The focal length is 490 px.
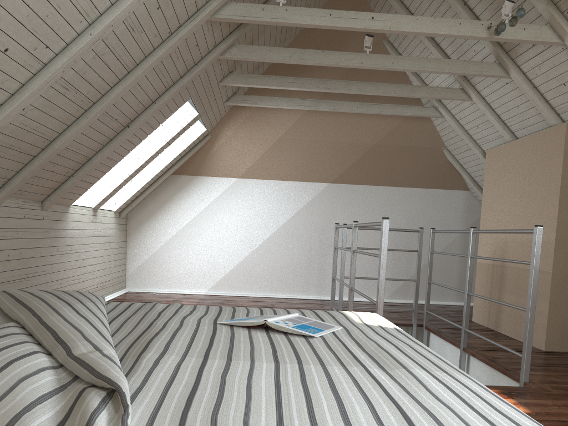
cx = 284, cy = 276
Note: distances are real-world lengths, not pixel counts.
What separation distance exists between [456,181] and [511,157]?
1487 millimetres

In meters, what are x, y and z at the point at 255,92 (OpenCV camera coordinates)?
(-0.27, -1.77, 4.70)

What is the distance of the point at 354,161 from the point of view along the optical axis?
5.21m

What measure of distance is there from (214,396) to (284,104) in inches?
163

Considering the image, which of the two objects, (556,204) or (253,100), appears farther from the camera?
(253,100)

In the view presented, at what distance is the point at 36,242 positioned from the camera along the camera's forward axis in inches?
125

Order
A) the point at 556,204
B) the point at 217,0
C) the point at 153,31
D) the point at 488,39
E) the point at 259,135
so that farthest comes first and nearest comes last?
the point at 259,135 → the point at 556,204 → the point at 488,39 → the point at 217,0 → the point at 153,31

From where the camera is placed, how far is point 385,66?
332cm

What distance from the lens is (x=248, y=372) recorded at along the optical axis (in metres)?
0.88

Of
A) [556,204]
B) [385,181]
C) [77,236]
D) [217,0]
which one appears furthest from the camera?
[385,181]

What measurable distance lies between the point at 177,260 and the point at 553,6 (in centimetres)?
400

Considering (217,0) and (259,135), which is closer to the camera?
(217,0)

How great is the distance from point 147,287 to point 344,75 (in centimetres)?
300

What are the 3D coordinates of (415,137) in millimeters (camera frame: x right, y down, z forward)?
(1355, -1437, 5037)

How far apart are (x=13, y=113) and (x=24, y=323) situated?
1322 millimetres

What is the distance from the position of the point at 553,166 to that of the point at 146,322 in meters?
3.14

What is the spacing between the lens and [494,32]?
2.62m

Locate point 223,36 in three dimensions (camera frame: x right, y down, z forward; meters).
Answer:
(-0.39, -1.55, 3.15)

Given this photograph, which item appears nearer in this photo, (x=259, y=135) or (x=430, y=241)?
(x=430, y=241)

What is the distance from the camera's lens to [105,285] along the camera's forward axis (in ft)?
15.3

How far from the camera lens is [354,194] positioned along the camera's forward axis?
17.7 feet

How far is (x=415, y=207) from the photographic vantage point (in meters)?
5.46

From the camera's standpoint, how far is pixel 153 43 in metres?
2.53
